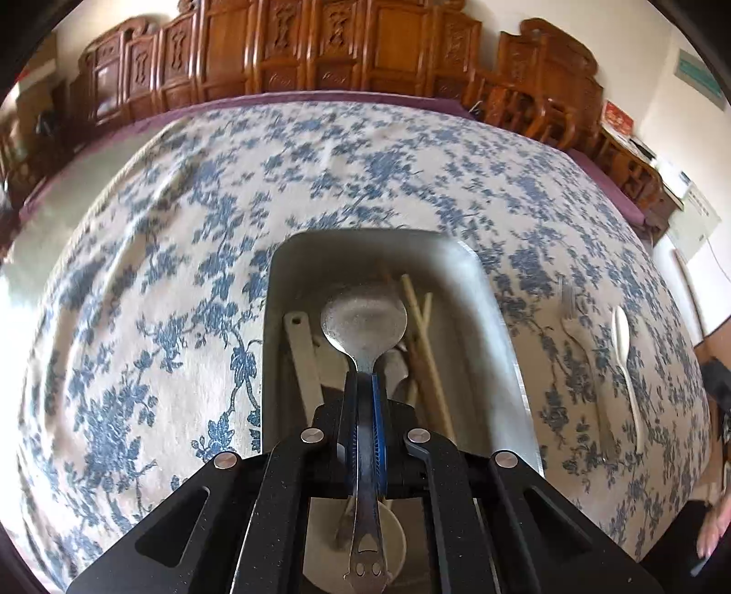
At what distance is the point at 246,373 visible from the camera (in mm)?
163

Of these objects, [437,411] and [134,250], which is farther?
[134,250]

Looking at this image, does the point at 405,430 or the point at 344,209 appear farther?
the point at 344,209

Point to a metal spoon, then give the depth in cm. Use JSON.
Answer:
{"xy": [363, 315], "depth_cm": 14.2}

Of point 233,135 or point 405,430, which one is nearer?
point 405,430

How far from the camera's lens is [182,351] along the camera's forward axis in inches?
6.44

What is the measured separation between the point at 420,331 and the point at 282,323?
3.42 inches

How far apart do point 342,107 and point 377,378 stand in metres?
0.531

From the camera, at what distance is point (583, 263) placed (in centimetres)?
26.7

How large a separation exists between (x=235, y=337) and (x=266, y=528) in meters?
0.151

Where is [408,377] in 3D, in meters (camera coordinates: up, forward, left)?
(-0.039, 0.161, -0.025)

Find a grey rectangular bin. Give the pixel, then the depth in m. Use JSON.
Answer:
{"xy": [498, 329], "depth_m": 0.139}

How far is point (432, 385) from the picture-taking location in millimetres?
160

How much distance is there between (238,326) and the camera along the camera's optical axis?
0.180 metres

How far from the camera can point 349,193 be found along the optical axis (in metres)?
0.270

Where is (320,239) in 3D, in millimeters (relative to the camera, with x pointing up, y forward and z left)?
(43, 163, 27)

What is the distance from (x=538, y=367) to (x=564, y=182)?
442 millimetres

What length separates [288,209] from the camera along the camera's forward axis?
24.9cm

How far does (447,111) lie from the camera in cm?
81.6
